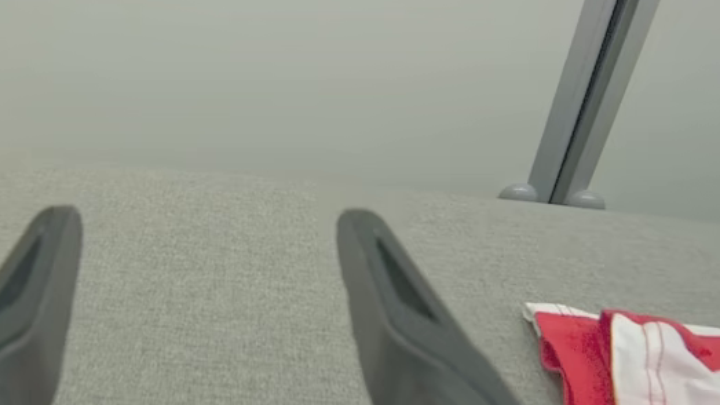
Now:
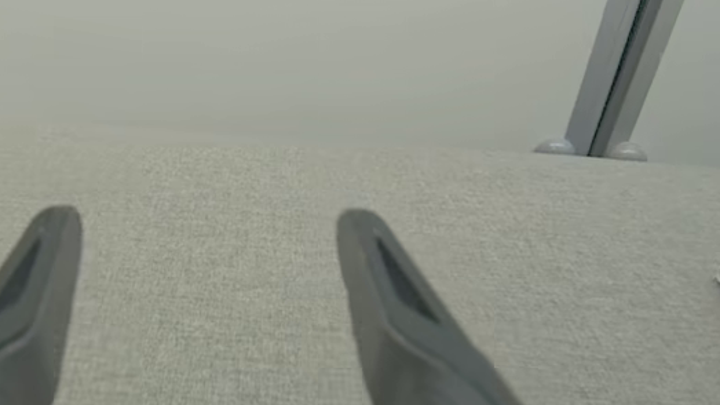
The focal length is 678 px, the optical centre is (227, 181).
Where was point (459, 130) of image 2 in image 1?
[428, 172]
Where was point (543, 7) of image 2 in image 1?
[508, 60]
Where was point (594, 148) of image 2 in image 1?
[554, 195]
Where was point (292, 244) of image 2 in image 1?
[266, 279]
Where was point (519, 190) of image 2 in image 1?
[477, 234]
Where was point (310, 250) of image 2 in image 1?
[283, 285]
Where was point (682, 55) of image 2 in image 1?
[637, 108]
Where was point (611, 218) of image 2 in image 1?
[560, 262]
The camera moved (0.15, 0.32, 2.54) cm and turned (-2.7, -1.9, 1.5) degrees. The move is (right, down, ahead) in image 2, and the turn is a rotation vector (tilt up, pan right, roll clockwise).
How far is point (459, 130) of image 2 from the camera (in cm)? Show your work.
In image 1: (428, 172)
Lens distortion: small
Corrected for the turn = (428, 172) rotated by (2.7, 1.9, -1.5) degrees = (452, 134)
Shift in x = 452 - 459 = -7 px, too small to triangulate
Estimated depth ~ 71.0 cm
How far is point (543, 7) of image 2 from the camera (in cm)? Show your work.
In image 1: (508, 60)
Lens distortion: small
Corrected for the turn = (508, 60) rotated by (2.7, 1.9, -1.5) degrees = (534, 17)
Shift in y = 17 - 7 = 10 px
Pixels from centre = 17 - 181 = -164 px
Depth = (focal length * move down - pixels from centre * move ahead) / shift = (678 * 0.32 - (-164) * 2.54) / 10 = (216.96 - (-416.56)) / 10 = 633.52 / 10 = 63.4 cm
